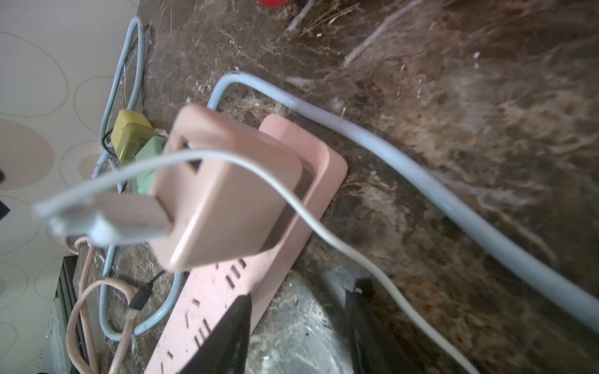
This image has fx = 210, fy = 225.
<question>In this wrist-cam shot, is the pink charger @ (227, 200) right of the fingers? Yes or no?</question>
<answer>no</answer>
